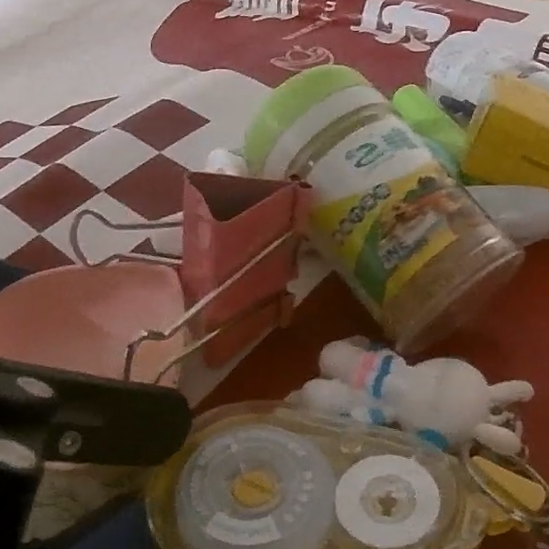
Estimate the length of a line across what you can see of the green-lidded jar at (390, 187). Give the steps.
Real span ≈ 4.1 cm
Edge pixels: (320, 251), (431, 151)
Apparent span = √((431 - 320)² + (251 - 151)²) = 149 px
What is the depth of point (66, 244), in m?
0.22
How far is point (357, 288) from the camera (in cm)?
17.5
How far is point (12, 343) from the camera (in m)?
0.16
